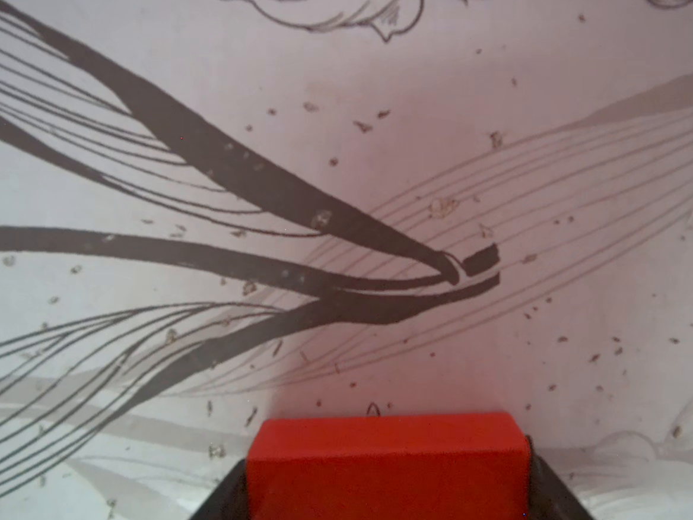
the red block near (388, 497) camera range = 3 inches
